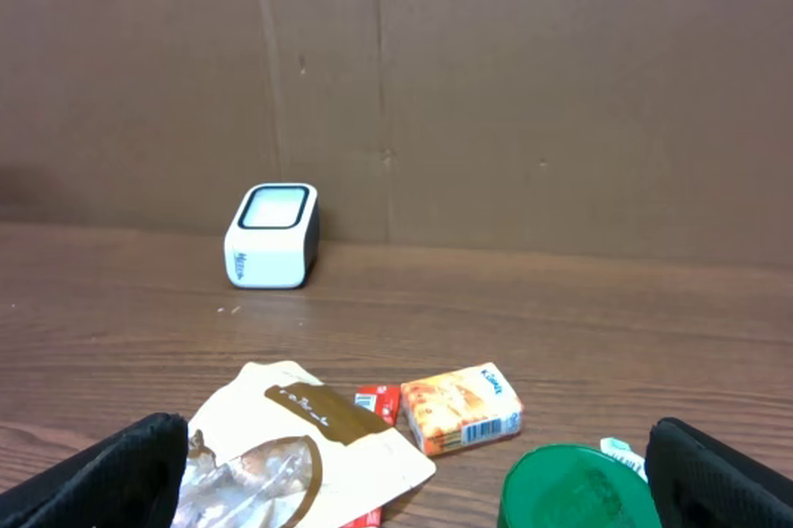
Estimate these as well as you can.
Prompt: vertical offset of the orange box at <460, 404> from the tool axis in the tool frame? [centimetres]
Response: down by 15.4

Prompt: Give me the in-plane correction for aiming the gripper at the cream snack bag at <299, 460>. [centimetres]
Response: left by 7.0 and down by 14.8

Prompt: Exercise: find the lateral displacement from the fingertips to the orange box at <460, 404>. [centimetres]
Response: right by 2.8

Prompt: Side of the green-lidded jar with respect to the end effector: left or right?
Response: right

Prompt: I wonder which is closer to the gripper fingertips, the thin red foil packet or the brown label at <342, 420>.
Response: brown label

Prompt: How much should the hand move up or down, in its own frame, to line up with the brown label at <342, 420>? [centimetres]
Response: down by 15.5

